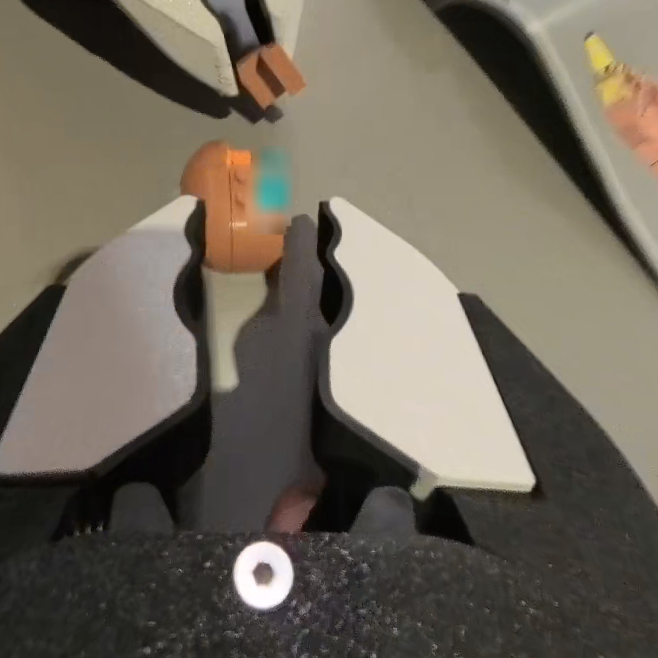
### So is pixel (x=141, y=66) further from the camera than 0.1 metres, would you say?
yes

### How far from the camera would you say pixel (x=508, y=175) is?
0.188 metres

### Give the depth of pixel (x=436, y=18) relative to the camera.
0.191 metres

### Compute the depth of pixel (x=286, y=524) in camera coordinates.
0.150 metres

### Estimate how far from the lens pixel (x=43, y=281) is.
0.141 metres

### Say the depth of pixel (x=465, y=338).
0.090 metres

### Distance, pixel (x=43, y=281) to pixel (x=652, y=579)?
0.151 metres

### What's the depth to pixel (x=652, y=579)?
0.066 metres

